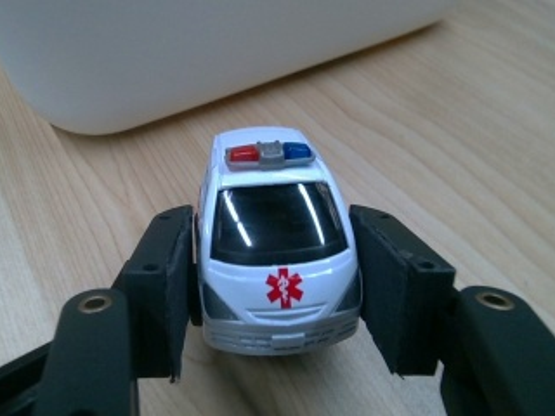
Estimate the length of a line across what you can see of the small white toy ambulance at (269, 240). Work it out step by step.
True span ≈ 3.4 cm
Edge pixels: (197, 247), (351, 233)
Apparent span = √((351 − 197)² + (247 − 233)²) = 155 px
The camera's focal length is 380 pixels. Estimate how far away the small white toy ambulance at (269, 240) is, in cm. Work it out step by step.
Distance from the camera = focal length × true span / apparent span = 380 × 3.4 / 155 = 8.3 cm
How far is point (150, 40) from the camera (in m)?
0.127
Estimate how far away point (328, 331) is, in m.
0.078
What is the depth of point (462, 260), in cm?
13.3
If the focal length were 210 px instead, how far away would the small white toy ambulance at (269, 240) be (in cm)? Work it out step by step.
Distance from the camera = focal length × true span / apparent span = 210 × 3.4 / 155 = 4.6 cm
